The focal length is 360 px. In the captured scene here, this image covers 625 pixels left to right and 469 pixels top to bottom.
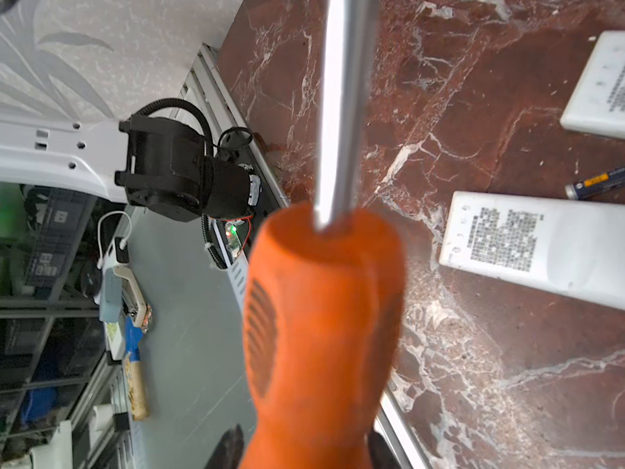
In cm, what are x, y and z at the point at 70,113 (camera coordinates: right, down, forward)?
(-41.6, -19.4, 60.5)

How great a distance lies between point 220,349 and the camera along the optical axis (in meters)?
0.447

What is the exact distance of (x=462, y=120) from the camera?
0.272 metres

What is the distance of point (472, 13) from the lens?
278mm

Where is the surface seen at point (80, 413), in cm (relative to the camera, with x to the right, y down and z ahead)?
(-50.7, 36.7, 75.9)

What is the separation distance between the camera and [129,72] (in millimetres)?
597

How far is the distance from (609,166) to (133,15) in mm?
621

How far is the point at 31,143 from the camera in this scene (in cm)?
29.3

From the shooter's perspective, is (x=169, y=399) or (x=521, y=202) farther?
(x=169, y=399)

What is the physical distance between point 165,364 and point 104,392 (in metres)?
0.290

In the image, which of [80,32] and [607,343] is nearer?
[607,343]

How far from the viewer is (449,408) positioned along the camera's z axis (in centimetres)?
24.9

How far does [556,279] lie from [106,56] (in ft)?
2.159

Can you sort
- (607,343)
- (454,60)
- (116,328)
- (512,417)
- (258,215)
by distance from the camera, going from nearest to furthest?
(607,343) < (512,417) < (454,60) < (258,215) < (116,328)

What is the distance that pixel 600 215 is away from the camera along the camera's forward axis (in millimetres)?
192

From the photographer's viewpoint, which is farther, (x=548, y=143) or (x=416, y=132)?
(x=416, y=132)

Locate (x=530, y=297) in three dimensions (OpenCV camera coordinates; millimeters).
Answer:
(133, 36, 226)

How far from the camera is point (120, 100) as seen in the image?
62.3 centimetres

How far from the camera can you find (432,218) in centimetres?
27.7

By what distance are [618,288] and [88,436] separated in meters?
0.908

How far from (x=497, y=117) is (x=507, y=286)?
108 mm

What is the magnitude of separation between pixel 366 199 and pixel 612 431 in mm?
212

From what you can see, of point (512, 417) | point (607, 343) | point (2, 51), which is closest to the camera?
point (607, 343)
